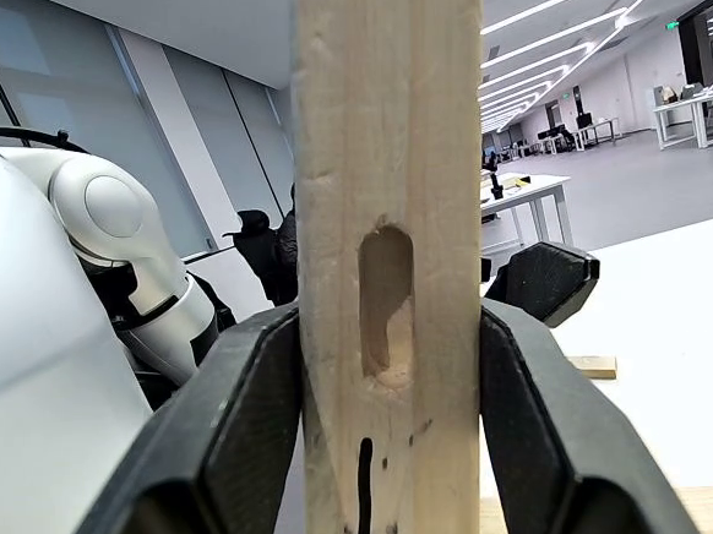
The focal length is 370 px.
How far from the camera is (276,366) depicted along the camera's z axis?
0.241ft

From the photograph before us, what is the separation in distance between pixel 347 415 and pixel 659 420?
30.9 cm

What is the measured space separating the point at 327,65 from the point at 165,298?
11.43 inches

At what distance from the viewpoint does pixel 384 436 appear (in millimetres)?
78

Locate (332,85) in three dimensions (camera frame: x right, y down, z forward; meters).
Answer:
(-0.005, -0.036, 0.076)

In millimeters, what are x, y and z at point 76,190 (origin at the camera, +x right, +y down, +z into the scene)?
(-181, -49, 258)

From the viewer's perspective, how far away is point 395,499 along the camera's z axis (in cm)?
7.9

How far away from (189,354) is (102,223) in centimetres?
12.8

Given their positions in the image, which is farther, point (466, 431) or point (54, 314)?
point (54, 314)

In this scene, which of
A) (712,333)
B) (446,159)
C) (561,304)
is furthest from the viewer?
(712,333)

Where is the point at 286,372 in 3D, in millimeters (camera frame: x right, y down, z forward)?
(-15, 22, 78)

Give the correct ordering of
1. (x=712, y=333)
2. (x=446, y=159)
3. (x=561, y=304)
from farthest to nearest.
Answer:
(x=712, y=333), (x=561, y=304), (x=446, y=159)

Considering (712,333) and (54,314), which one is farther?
(712,333)

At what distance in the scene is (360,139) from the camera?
75 mm

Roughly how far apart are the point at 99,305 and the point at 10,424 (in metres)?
0.079

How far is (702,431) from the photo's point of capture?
0.785 feet

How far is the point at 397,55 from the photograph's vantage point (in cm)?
7.5

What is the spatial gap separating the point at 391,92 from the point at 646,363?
15.26 inches

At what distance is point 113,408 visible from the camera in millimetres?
209

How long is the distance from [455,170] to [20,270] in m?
0.219

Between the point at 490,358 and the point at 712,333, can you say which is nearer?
the point at 490,358

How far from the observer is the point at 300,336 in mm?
83

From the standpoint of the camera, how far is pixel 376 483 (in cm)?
7.9
